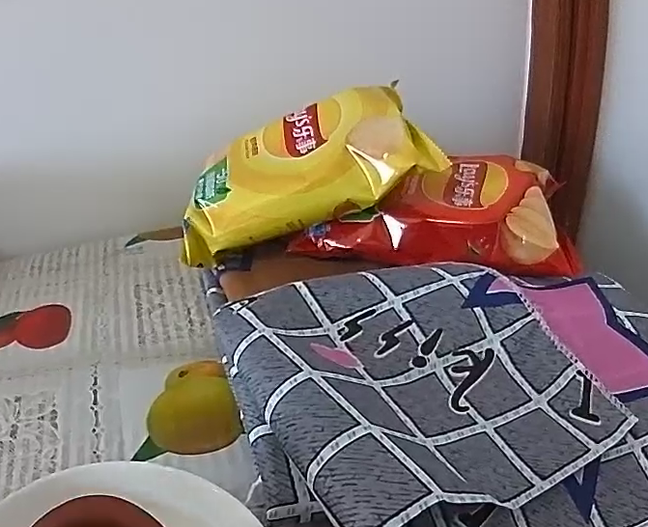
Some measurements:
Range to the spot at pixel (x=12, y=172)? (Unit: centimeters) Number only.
45.2
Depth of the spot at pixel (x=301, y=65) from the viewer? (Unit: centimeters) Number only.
50.1
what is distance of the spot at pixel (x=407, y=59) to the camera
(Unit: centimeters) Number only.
52.8
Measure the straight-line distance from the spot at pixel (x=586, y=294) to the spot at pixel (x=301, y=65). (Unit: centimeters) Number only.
29.7
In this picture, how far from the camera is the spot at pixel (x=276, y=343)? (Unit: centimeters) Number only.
27.8
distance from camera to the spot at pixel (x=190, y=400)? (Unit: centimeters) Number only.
31.0
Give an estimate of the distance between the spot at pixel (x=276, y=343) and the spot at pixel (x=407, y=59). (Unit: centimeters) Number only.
35.5
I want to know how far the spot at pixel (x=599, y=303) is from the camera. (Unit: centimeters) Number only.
34.1
